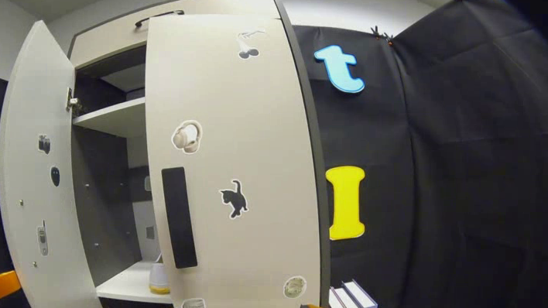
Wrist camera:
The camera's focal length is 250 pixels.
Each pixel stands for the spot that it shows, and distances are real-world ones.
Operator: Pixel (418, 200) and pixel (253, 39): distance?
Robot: ~92.5 centimeters
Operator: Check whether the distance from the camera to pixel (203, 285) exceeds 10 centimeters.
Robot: Yes
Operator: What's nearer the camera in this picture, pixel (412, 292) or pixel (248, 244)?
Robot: Pixel (248, 244)
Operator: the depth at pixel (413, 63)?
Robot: ~95.4 centimeters
